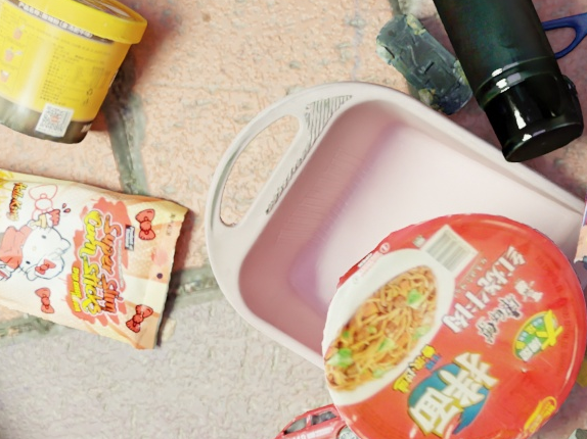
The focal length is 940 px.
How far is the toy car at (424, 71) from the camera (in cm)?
73.5
